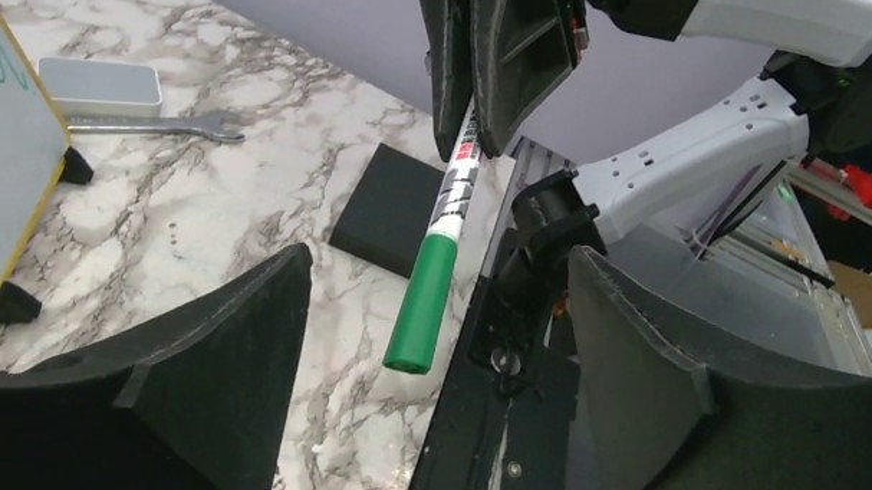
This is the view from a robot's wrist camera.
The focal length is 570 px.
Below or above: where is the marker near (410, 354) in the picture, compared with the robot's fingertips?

below

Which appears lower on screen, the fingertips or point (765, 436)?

point (765, 436)

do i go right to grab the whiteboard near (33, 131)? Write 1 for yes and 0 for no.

0

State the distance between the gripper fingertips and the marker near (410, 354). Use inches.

1.0 in

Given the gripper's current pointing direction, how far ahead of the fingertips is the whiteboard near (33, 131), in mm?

229 mm

